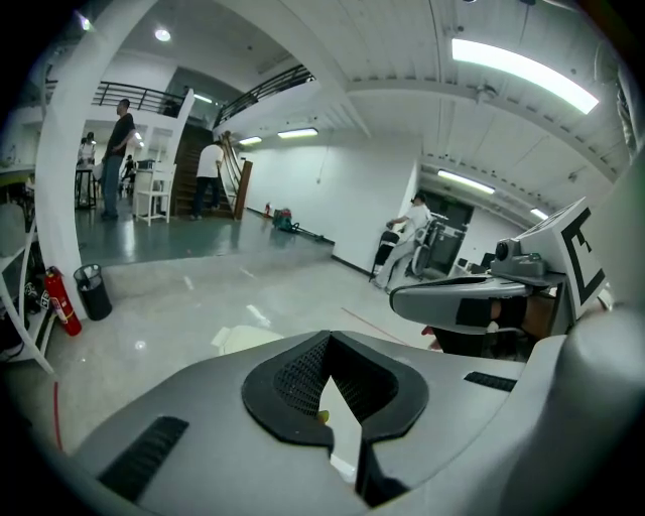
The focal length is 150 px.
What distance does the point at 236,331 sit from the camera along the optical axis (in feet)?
1.814

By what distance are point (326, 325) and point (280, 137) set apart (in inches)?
197.42

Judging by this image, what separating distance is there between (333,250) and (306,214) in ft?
3.551

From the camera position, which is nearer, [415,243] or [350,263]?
[415,243]

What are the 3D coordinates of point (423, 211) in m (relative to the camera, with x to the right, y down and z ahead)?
(1.433, -0.678, 1.975)

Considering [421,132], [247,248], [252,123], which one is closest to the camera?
[247,248]

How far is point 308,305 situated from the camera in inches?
59.75

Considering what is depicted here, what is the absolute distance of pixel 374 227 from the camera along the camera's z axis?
2755 millimetres

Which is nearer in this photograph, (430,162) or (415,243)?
(415,243)

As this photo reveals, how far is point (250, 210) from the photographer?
4613 millimetres

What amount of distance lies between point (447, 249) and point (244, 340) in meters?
5.327

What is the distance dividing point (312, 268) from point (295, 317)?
1.241 m

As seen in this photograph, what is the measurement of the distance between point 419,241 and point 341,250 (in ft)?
5.034

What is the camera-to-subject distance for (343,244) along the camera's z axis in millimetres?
3094

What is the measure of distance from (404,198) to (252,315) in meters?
2.829

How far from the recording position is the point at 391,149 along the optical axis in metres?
2.404

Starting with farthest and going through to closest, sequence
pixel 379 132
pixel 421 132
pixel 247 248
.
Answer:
pixel 379 132 → pixel 421 132 → pixel 247 248

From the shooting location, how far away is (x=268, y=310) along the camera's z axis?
125.7cm

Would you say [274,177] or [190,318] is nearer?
[190,318]

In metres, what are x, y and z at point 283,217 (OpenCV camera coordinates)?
(-0.915, -0.860, 3.152)

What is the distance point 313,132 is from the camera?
8.589ft

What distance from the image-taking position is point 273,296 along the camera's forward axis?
1.470 m

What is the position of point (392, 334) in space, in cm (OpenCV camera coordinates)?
(68.5, 79.9, 140.9)
